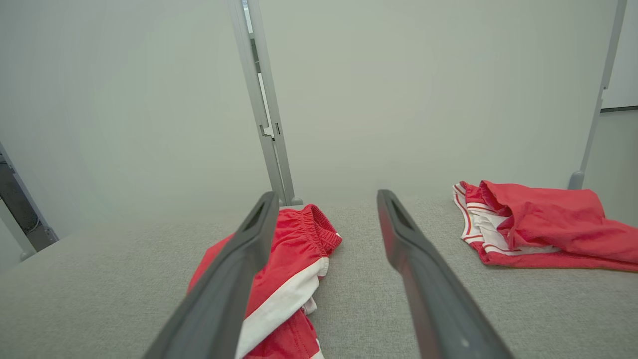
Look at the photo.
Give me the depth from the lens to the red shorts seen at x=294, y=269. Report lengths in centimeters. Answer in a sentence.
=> Looking through the camera, the red shorts seen at x=294, y=269 is about 25 cm away.
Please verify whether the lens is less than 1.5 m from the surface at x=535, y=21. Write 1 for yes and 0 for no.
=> 1
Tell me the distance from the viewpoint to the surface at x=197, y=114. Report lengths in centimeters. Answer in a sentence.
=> From the lens, the surface at x=197, y=114 is about 77 cm away.
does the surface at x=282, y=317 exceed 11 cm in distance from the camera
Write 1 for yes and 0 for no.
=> 1
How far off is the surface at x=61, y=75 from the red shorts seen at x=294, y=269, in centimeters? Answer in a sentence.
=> The 3D distance between the red shorts seen at x=294, y=269 and the surface at x=61, y=75 comes to 102 cm.
